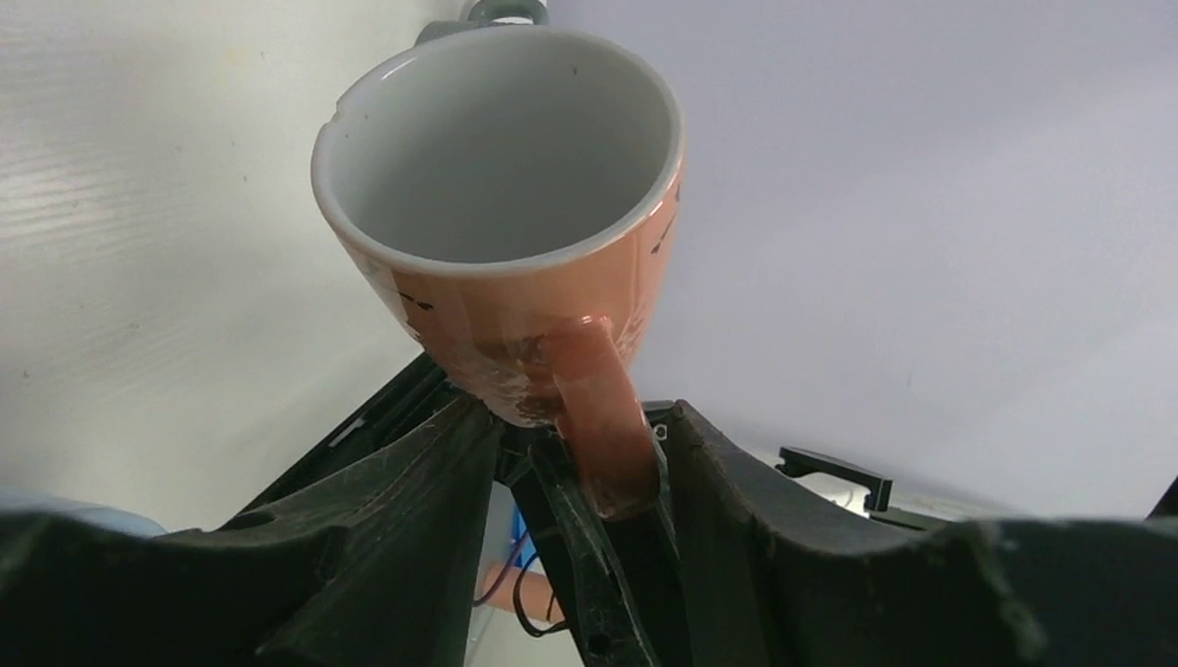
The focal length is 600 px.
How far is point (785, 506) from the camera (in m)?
0.081
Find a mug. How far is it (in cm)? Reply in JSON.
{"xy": [496, 160], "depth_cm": 16.5}
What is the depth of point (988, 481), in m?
0.879
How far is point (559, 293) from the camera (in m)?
0.120
